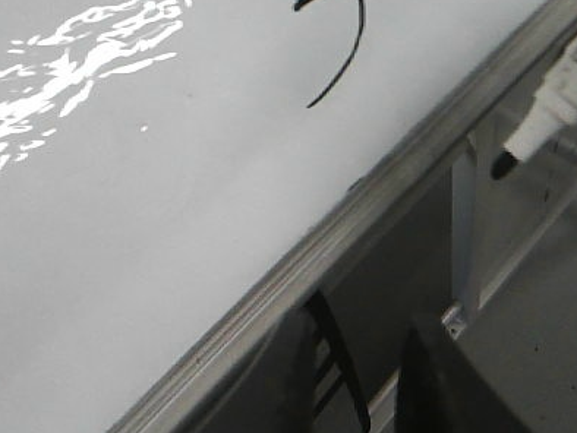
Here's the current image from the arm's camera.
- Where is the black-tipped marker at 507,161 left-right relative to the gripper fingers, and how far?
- right: 3.7 cm
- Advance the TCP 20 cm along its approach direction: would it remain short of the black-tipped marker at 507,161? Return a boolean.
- false
